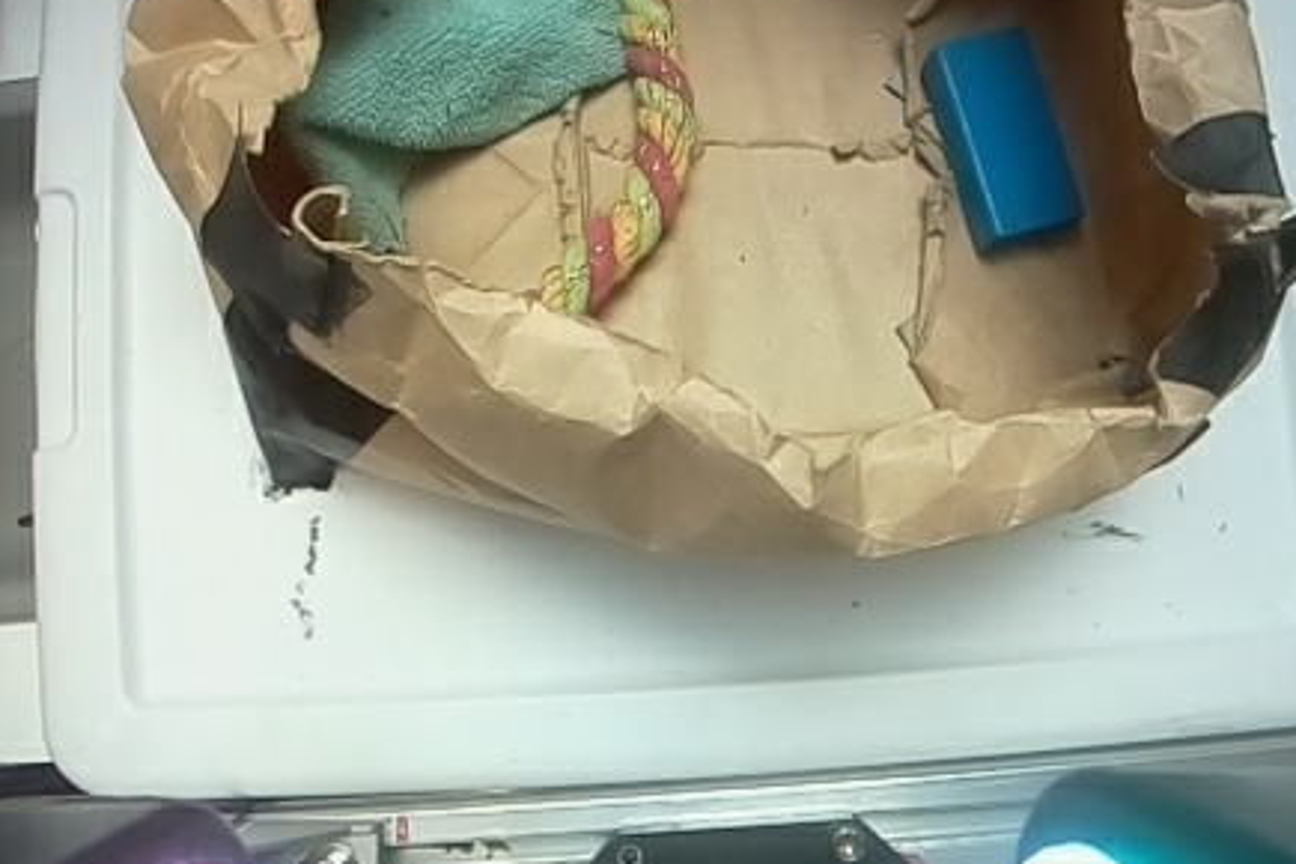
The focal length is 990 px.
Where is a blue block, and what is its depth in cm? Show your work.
Position in the image: (1005, 138)
Edges: (971, 35), (1034, 246)
Span in the image = √((1034 - 971)² + (246 - 35)²) = 220 px
Real span ≈ 6.7 cm
Depth = focal length × real span / span in the image = 990 × 6.7 / 220 = 30.1 cm
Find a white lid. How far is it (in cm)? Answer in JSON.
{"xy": [722, 639], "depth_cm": 29.1}
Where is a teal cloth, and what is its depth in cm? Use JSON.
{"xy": [457, 40], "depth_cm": 27.7}
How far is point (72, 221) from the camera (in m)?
0.302
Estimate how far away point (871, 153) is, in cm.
30.5
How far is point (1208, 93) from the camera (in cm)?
19.6
